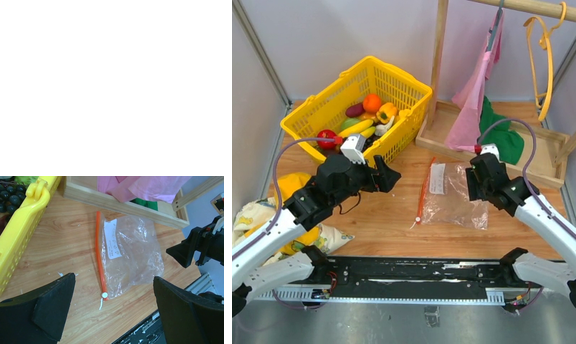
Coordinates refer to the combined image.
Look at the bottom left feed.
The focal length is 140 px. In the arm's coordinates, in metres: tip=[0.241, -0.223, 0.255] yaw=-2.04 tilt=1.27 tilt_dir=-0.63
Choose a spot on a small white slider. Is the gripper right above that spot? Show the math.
Small white slider: pixel (104, 295)
Going straight down, the gripper lands at: (68, 296)
Offset right in the picture ≈ 0.099 m
Offset up in the picture ≈ 0.011 m
Picture right, in the arm's axes = (cos(yaw), sin(yaw)) = (cos(-2.04), sin(-2.04)) = (-0.452, -0.892)
Picture up, in the arm's axes = (-sin(yaw), cos(yaw)) = (0.892, -0.452)
Move = offset right × picture right + offset up × picture up = 0.099 × (-0.452, -0.892) + 0.011 × (0.892, -0.452) = (-0.035, -0.093) m
New position = tip + move = (0.241, -0.223) + (-0.035, -0.093) = (0.206, -0.316) m
Distance to move = √((-0.035)² + (-0.093)²) = 0.099 m
Lined up (within 0.02 m)? 0.099 ≥ 0.02, so no
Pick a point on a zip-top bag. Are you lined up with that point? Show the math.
Zip-top bag: pixel (135, 254)
Going straight down, the gripper lands at: (68, 296)
Offset right in the picture ≈ 0.212 m
Offset up in the picture ≈ 0.165 m
Picture right, in the arm's axes = (cos(yaw), sin(yaw)) = (cos(-2.04), sin(-2.04)) = (-0.452, -0.892)
Picture up, in the arm's axes = (-sin(yaw), cos(yaw)) = (0.892, -0.452)
Move = offset right × picture right + offset up × picture up = 0.212 × (-0.452, -0.892) + 0.165 × (0.892, -0.452) = (0.051, -0.264) m
New position = tip + move = (0.241, -0.223) + (0.051, -0.264) = (0.292, -0.487) m
Distance to move = √(0.051² + (-0.264)²) = 0.269 m
Lined up (within 0.02 m)? 0.269 ≥ 0.02, so no
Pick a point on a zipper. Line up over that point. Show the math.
Zipper: pixel (98, 254)
Going straight down, the gripper lands at: (68, 296)
Offset right in the picture ≈ 0.064 m
Offset up in the picture ≈ 0.123 m
Picture right, in the arm's axes = (cos(yaw), sin(yaw)) = (cos(-2.04), sin(-2.04)) = (-0.452, -0.892)
Picture up, in the arm's axes = (-sin(yaw), cos(yaw)) = (0.892, -0.452)
Move = offset right × picture right + offset up × picture up = 0.064 × (-0.452, -0.892) + 0.123 × (0.892, -0.452) = (0.081, -0.113) m
New position = tip + move = (0.241, -0.223) + (0.081, -0.113) = (0.322, -0.336) m
Distance to move = √(0.081² + (-0.113)²) = 0.139 m
Already lined up (within 0.02 m)? 0.139 ≥ 0.02, so no
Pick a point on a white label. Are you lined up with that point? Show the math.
White label: pixel (112, 239)
Going straight down, the gripper lands at: (68, 296)
Offset right in the picture ≈ 0.096 m
Offset up in the picture ≈ 0.174 m
Picture right, in the arm's axes = (cos(yaw), sin(yaw)) = (cos(-2.04), sin(-2.04)) = (-0.452, -0.892)
Picture up, in the arm's axes = (-sin(yaw), cos(yaw)) = (0.892, -0.452)
Move = offset right × picture right + offset up × picture up = 0.096 × (-0.452, -0.892) + 0.174 × (0.892, -0.452) = (0.112, -0.164) m
New position = tip + move = (0.241, -0.223) + (0.112, -0.164) = (0.353, -0.387) m
Distance to move = √(0.112² + (-0.164)²) = 0.199 m
Lined up (within 0.02 m)? 0.199 ≥ 0.02, so no
